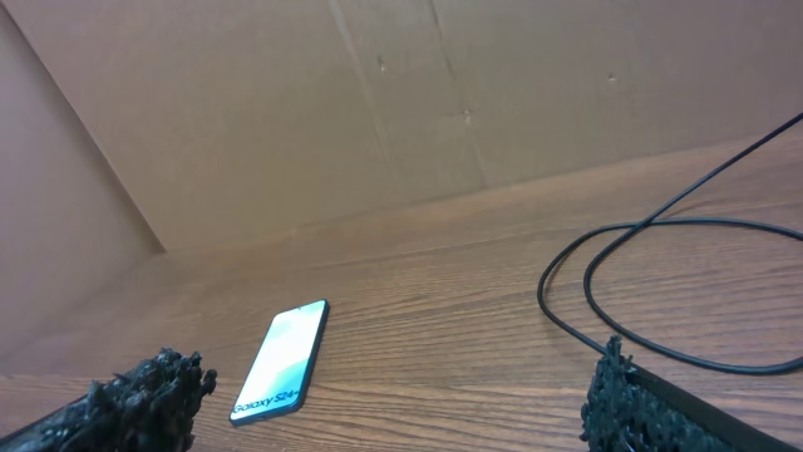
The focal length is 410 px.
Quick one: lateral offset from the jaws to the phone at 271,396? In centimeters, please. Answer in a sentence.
The lateral offset of the phone at 271,396 from the gripper fingertips is 12.1 cm left.

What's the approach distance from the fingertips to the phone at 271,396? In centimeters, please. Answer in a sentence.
Projected onto the approach axis, the distance from the fingertips to the phone at 271,396 comes to 20.9 cm.

